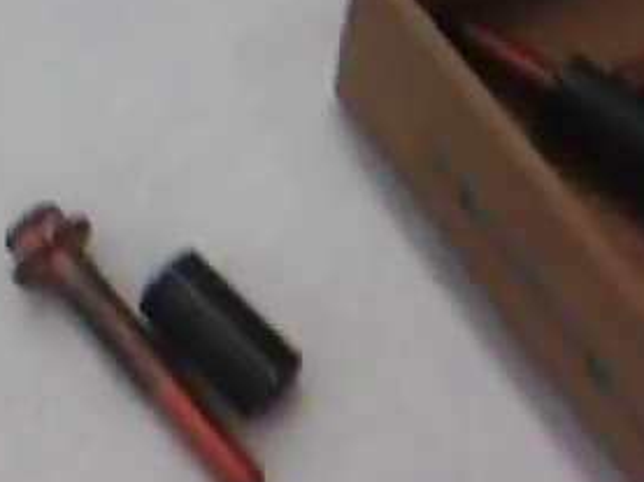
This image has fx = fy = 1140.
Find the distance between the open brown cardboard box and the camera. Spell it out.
Twenty-four centimetres

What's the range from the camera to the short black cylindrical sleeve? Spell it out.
Twenty-three centimetres

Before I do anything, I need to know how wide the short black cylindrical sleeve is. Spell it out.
Two centimetres

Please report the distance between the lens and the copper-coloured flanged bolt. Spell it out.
Twenty-four centimetres

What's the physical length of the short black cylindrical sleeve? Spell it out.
Four centimetres

